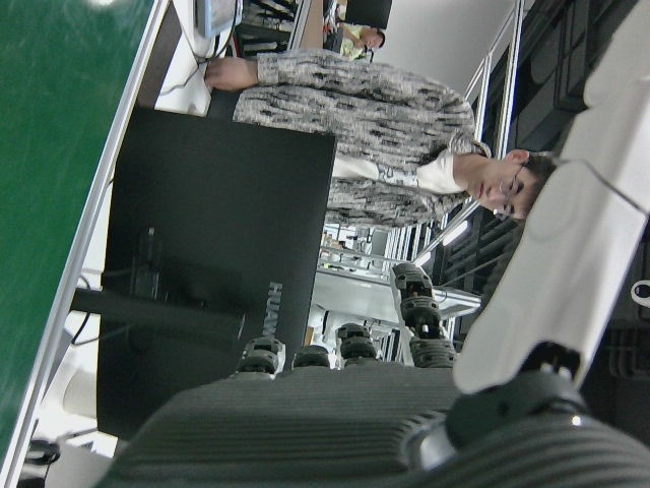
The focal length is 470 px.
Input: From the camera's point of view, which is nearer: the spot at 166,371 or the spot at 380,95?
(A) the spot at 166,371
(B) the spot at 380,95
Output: (A)
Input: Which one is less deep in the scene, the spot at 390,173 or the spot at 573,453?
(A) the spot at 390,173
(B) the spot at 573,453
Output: (B)
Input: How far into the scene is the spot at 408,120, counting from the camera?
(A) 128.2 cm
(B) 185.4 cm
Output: (A)
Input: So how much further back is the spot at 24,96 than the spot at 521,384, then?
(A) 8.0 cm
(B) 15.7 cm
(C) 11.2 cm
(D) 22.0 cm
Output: (B)
